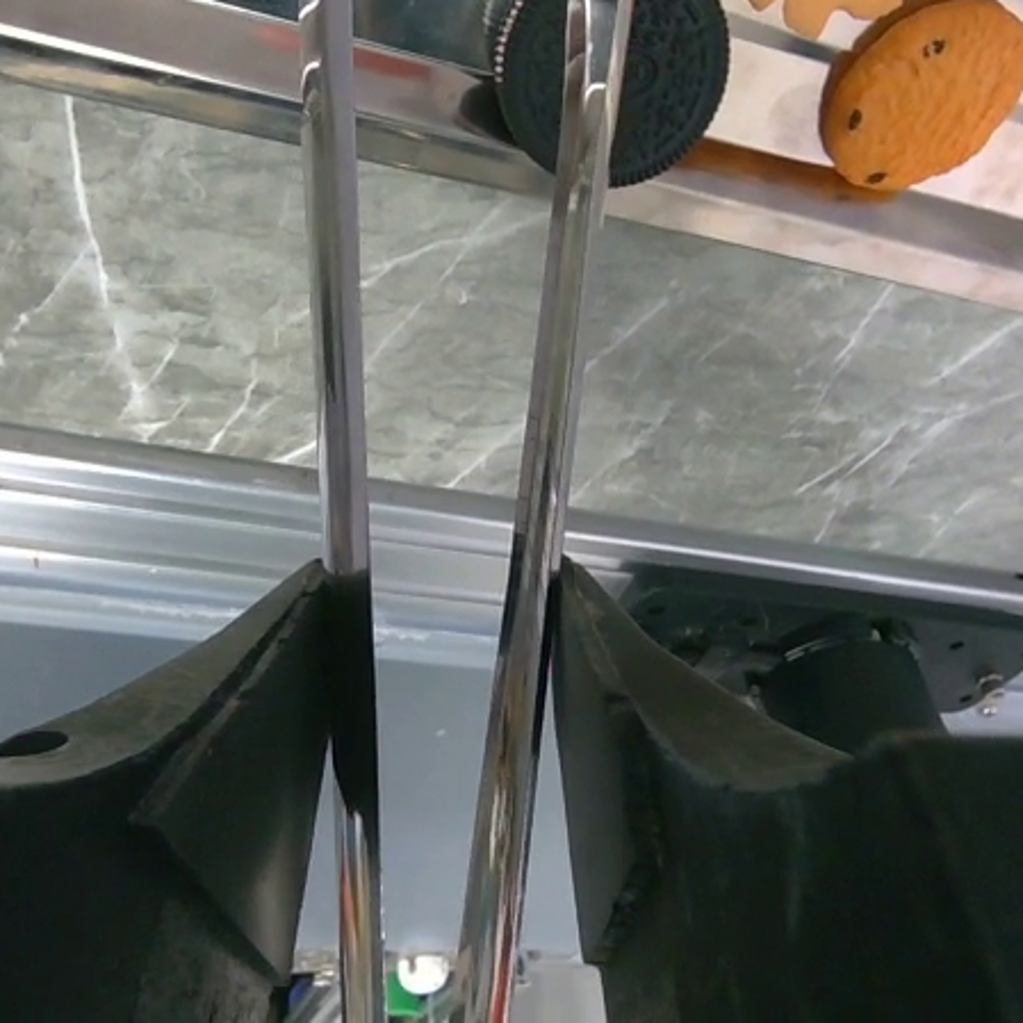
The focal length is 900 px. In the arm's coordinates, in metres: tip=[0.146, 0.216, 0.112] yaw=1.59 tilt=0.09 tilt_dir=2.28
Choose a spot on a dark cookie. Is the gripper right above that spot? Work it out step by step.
Dark cookie: at (666, 67)
Going straight down, the gripper lands at: (428, 240)
Offset right in the picture ≈ 0.048 m
Offset up in the picture ≈ 0.048 m
Picture right, in the arm's axes = (cos(yaw), sin(yaw)) = (cos(1.59), sin(1.59)) = (-0.019, 1.000)
Picture up, in the arm's axes = (-sin(yaw), cos(yaw)) = (-1.000, -0.019)
Move = offset right × picture right + offset up × picture up = 0.048 × (-0.019, 1.000) + 0.048 × (-1.000, -0.019) = (-0.049, 0.047) m
Target = tip + move = (0.146, 0.216) + (-0.049, 0.047) = (0.097, 0.263) m
Length of the move = √((-0.049)² + 0.047²) = 0.068 m
Lined up (within 0.02 m)? 0.068 ≥ 0.02, so no
